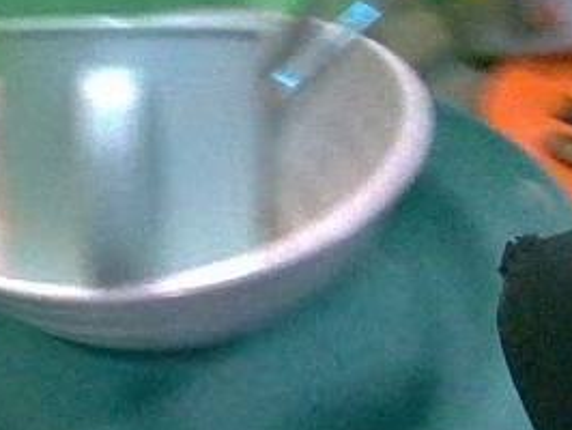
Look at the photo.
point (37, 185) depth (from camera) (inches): 8.4
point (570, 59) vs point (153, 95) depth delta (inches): 6.6
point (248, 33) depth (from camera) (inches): 8.7
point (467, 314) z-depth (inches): 10.3
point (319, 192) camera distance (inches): 10.8
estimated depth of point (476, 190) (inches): 11.3
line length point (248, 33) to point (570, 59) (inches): 7.5
